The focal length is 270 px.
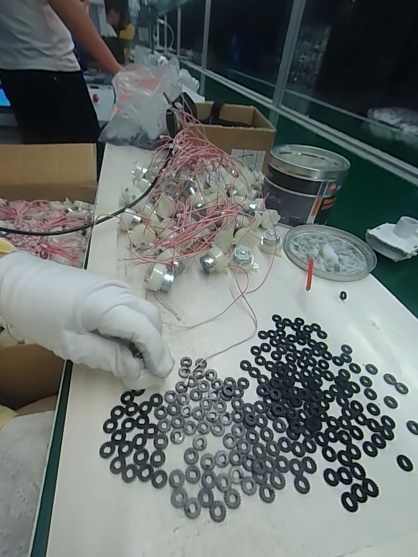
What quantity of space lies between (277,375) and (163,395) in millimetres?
105

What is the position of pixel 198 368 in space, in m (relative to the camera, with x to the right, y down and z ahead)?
(-0.010, 0.083, 0.246)

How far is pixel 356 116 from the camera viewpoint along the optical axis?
1.54 m

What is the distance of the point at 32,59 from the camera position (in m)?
0.92

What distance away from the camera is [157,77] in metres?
0.67

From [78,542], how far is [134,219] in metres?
0.34

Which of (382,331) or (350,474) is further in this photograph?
(382,331)

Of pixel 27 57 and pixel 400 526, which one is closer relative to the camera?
pixel 400 526

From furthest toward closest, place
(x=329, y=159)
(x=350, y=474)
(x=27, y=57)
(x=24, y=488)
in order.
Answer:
(x=27, y=57) > (x=329, y=159) > (x=24, y=488) > (x=350, y=474)

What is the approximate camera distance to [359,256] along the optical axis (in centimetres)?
40.8

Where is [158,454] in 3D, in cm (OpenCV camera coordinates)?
(-3.6, 12.6, 19.2)

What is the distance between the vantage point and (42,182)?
2.044ft

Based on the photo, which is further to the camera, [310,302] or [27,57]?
[27,57]

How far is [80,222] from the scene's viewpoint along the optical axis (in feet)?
1.94

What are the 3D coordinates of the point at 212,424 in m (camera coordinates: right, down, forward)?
(0.003, 0.115, 0.212)

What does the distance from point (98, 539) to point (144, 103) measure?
2.458ft

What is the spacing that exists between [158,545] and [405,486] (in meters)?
0.17

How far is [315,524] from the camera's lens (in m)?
0.17

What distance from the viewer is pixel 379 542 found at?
0.17 meters

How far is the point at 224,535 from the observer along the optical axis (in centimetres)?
16.5

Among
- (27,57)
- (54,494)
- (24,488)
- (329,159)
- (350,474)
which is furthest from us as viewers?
(27,57)

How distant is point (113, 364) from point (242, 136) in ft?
1.67

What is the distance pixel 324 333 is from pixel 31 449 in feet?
1.18
